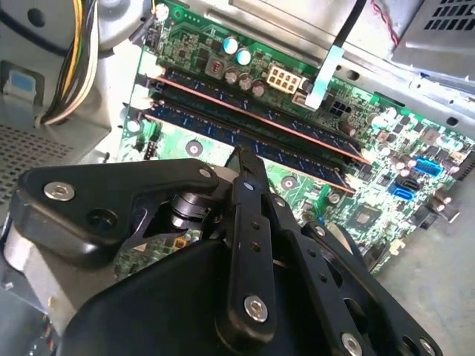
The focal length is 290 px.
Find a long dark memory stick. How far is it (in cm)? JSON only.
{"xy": [174, 77], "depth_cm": 16.5}
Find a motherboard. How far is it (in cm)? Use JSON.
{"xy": [361, 165], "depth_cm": 19.6}
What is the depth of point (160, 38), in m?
0.174
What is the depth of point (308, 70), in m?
0.184
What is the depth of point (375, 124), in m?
0.193
